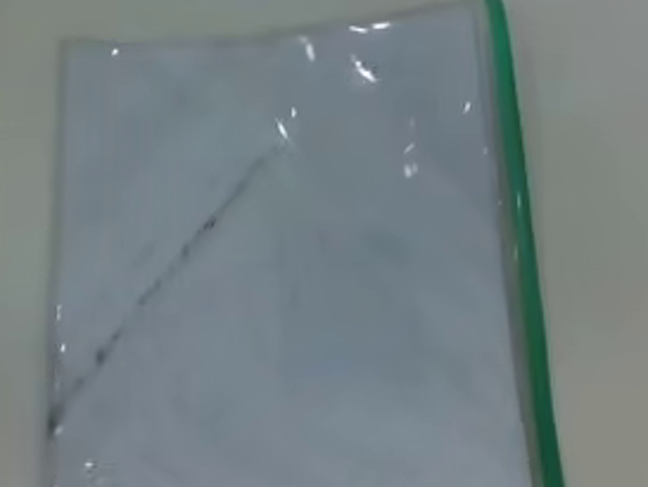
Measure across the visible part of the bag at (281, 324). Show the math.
Physical size ≈ 23.4 cm
Edge pixels: (48, 324), (544, 324)
Size in pixels = 544 − 48 = 496 px
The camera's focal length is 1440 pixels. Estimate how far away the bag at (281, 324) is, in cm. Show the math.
Distance = focal length × physical size / size in pixels = 1440 × 23.4 / 496 = 67.9 cm
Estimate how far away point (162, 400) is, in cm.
67.0
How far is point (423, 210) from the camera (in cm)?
71.3
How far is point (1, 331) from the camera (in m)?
0.692
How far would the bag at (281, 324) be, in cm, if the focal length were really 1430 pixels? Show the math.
Distance = focal length × physical size / size in pixels = 1430 × 23.4 / 496 = 67.5 cm
